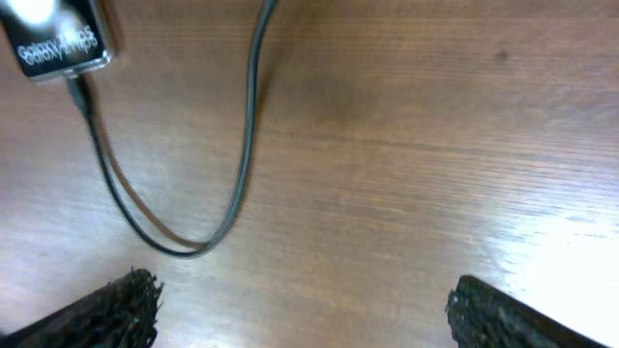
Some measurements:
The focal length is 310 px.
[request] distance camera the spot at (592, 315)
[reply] Depth: 6 inches.
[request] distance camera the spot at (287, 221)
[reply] Depth: 7 inches.
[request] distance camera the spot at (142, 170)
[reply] Depth: 8 inches.
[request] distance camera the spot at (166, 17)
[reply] Depth: 6 inches.
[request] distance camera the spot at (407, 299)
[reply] Depth: 7 inches.
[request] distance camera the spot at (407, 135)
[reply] Depth: 6 inches.
